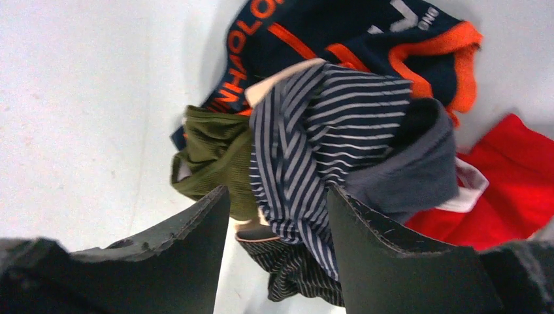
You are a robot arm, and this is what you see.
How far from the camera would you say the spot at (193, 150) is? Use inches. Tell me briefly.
Looks like 10.1 inches.
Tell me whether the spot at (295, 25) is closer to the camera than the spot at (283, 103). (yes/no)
No
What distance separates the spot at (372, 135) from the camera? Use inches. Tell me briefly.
Roughly 6.6 inches from the viewpoint.
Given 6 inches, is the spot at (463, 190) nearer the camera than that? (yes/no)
No
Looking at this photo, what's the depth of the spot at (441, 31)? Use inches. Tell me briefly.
Close to 9.0 inches.
